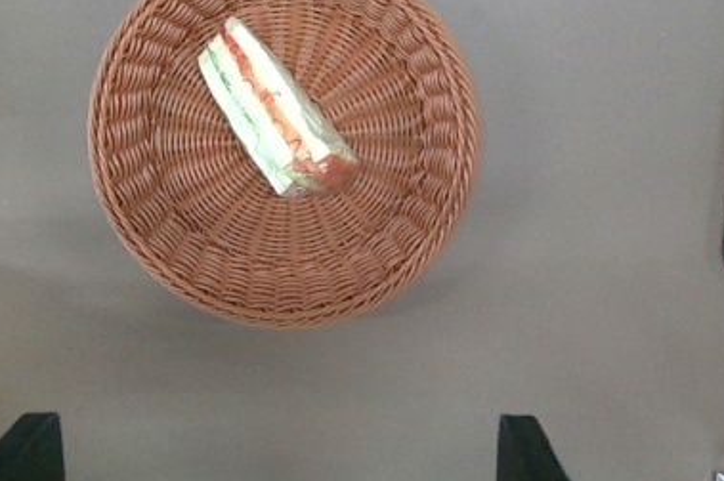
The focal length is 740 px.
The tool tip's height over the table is 18 in.
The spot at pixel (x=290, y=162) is 5 in above the table.
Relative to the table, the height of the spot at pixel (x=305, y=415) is 0 in.
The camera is 24 in above the table.
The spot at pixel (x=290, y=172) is 5 in above the table.
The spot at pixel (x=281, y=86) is 4 in above the table.
